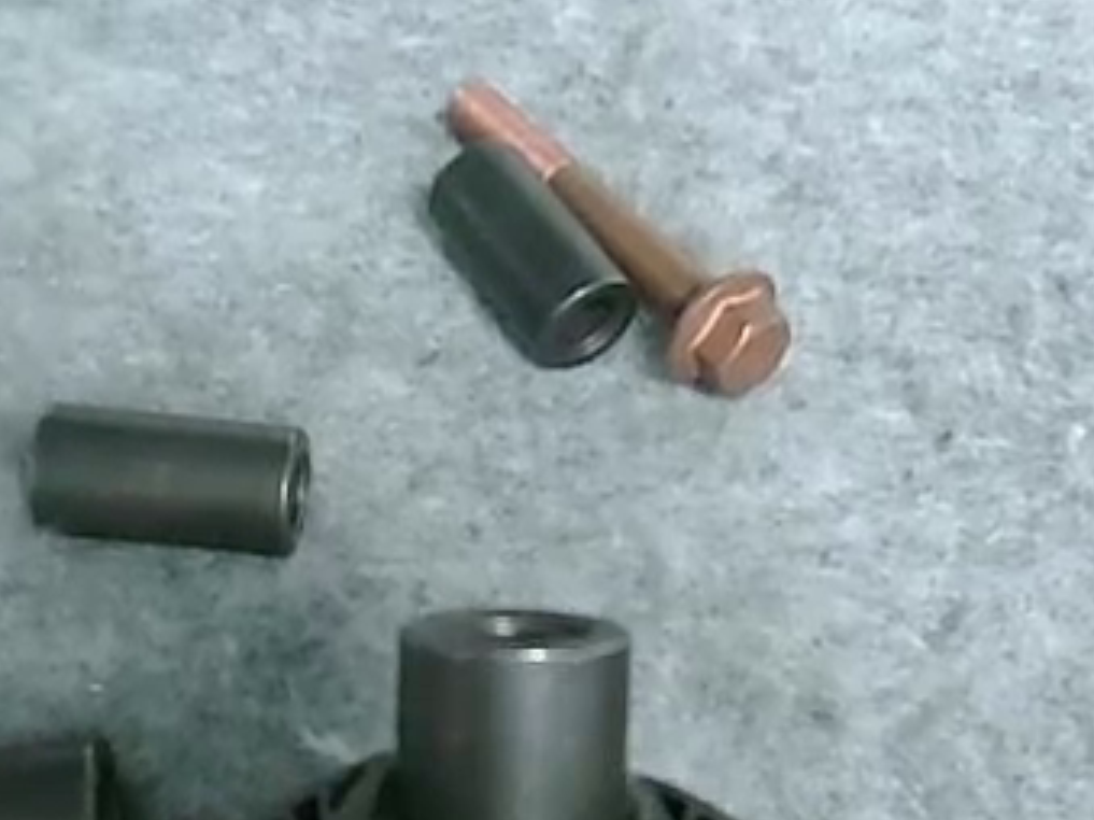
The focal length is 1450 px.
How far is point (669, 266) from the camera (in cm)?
21.6
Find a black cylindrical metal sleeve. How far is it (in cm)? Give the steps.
Position in the image: (208, 482)
Edge pixels: (161, 541), (173, 419)
Size in the image = sqrt((173 - 161)^2 + (541 - 419)^2) = 123 px
Physical size ≈ 1.6 cm
Distance from the camera = focal length * physical size / size in the image = 1450 * 1.6 / 123 = 18.9 cm
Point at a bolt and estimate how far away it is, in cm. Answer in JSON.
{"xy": [730, 337], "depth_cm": 20.8}
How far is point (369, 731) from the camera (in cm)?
18.1
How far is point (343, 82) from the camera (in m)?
0.25
